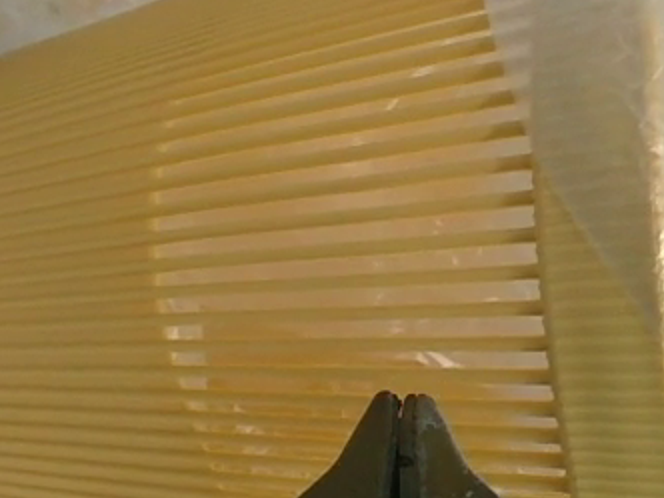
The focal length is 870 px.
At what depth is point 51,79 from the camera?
0.215 metres

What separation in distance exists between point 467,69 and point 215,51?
0.059m

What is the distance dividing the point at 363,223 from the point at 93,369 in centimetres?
7.4

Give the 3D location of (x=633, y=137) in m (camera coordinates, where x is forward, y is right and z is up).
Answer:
(0.131, 0.047, 0.017)

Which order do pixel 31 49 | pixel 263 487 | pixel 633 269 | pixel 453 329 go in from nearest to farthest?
1. pixel 633 269
2. pixel 453 329
3. pixel 263 487
4. pixel 31 49

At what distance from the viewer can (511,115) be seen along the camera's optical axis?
0.483 ft

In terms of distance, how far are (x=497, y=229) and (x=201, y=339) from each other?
66 millimetres

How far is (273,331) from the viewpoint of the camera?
0.171m

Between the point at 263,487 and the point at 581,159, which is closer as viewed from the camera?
the point at 581,159

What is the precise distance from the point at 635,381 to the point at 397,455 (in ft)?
0.153

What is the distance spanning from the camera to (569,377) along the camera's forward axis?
143mm

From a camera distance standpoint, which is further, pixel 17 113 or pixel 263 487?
pixel 17 113

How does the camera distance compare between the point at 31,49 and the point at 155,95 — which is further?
the point at 31,49

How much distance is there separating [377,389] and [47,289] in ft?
0.266

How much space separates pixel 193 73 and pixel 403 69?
0.049m

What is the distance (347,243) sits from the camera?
163 mm

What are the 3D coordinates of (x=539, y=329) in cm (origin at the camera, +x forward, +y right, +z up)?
(14.6, 3.6, -1.4)

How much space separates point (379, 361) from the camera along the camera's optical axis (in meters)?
0.162

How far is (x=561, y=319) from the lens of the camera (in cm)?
14.3

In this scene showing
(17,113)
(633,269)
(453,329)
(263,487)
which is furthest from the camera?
(17,113)

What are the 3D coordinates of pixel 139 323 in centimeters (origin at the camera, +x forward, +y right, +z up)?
(18.4, -4.0, -1.6)

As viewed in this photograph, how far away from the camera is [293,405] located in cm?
17.2

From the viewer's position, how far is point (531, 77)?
14.4 centimetres
